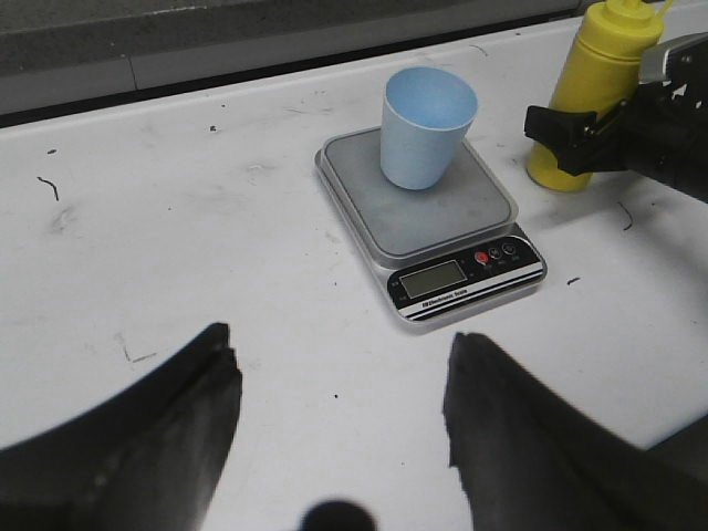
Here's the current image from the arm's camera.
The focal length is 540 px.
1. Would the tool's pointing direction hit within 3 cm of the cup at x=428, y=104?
no
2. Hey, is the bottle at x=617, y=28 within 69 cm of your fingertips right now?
yes
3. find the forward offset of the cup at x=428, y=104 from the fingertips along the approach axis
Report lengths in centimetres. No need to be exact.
37 cm
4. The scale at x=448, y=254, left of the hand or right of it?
right
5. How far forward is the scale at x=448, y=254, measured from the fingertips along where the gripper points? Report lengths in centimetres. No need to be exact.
33 cm
